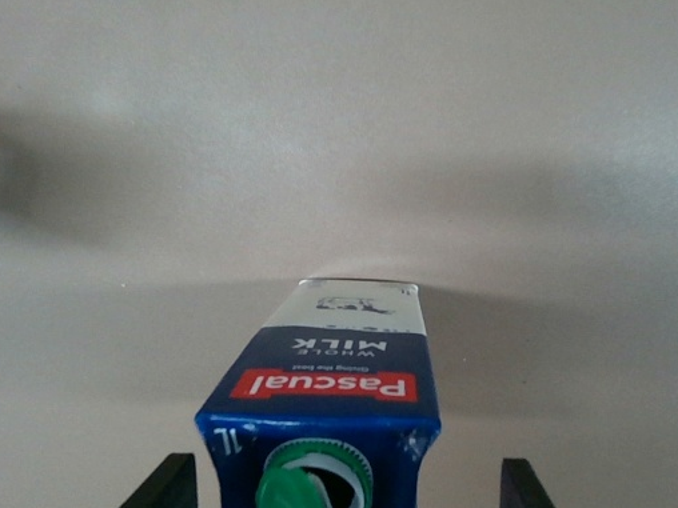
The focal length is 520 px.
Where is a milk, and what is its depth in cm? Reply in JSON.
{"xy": [330, 431], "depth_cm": 14.0}
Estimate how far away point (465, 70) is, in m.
0.296
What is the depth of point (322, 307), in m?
0.248
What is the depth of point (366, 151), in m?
0.306
